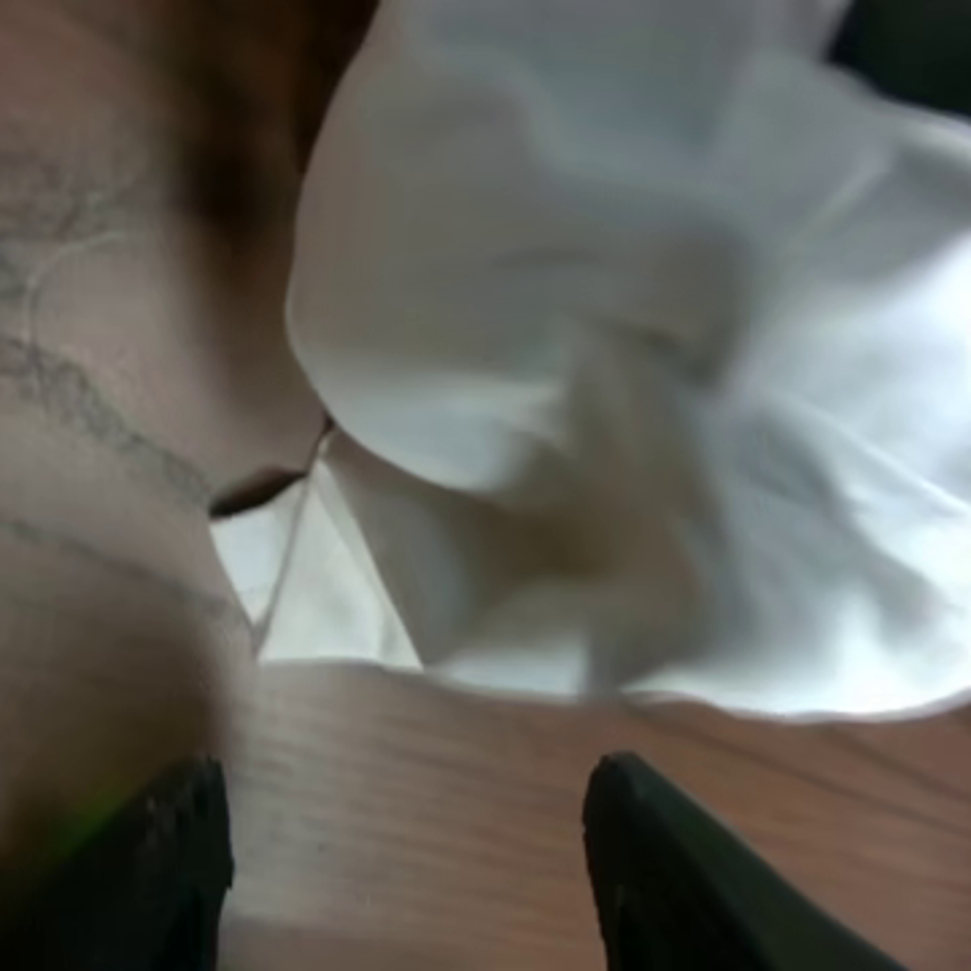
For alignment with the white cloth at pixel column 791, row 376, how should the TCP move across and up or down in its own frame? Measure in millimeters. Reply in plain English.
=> To center the white cloth at pixel column 791, row 376 on the tool axis, the gripper moves 67 millimeters right and 23 millimeters up.
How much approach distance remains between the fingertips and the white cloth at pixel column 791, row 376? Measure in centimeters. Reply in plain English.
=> Ignoring sideways offset, the white cloth at pixel column 791, row 376 is ahead of the fingertips along the approach axis by 7.5 centimeters.
